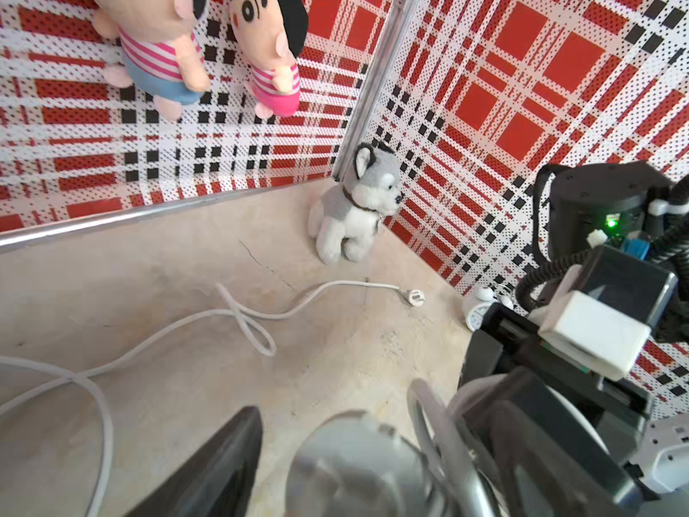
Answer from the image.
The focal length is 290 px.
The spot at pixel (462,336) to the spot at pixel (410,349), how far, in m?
Approximately 0.152 m
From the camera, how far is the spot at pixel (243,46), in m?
Approximately 0.430 m
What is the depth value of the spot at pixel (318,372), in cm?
Approximately 44.5 cm
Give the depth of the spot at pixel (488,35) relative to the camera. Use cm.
Approximately 56.4 cm
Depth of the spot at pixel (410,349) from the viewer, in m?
Approximately 0.533 m
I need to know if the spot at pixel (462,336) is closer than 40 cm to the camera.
No
